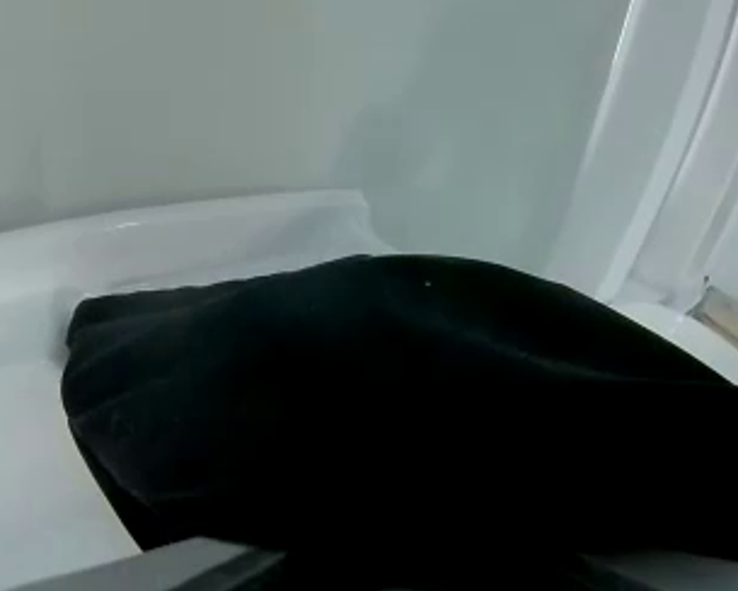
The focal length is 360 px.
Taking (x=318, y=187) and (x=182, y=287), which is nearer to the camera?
(x=182, y=287)

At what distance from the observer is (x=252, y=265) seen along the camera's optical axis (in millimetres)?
313

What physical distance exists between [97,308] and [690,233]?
203.3cm

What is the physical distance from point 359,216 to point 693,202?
175.1 centimetres

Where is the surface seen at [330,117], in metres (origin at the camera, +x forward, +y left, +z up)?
(0.442, 0.050, 0.223)

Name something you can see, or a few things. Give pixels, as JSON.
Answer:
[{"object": "cloth bag", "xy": [427, 412]}]

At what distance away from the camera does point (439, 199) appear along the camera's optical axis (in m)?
0.611

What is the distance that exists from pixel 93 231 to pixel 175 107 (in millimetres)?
164

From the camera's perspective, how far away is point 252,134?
0.402 metres

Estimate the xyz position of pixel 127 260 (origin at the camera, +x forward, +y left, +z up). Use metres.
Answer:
(0.262, 0.188, 0.030)

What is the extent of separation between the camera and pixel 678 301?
1.488m

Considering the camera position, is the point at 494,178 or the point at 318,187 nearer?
the point at 318,187

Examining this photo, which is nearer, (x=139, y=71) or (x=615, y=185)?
(x=139, y=71)

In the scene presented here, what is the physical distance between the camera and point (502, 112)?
0.587 m

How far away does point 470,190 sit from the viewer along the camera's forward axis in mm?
641

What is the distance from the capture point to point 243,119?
1.269ft

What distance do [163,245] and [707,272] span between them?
9.004 feet

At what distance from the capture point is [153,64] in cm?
30.9
